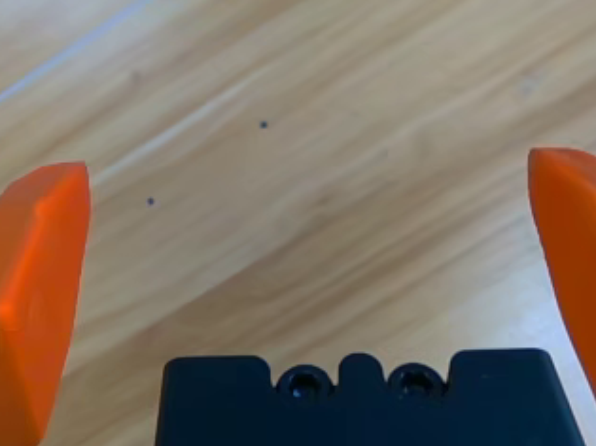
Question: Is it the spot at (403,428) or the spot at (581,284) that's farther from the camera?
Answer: The spot at (581,284)

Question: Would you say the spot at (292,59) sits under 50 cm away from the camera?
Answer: Yes

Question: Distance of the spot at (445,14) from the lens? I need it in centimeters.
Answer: 33.8 cm

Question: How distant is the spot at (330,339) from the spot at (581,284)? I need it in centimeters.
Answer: 22.9 cm

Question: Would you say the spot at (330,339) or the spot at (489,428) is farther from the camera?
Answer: The spot at (330,339)

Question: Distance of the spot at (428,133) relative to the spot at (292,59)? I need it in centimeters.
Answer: 7.3 cm

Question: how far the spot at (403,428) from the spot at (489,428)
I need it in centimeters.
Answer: 0.8 cm

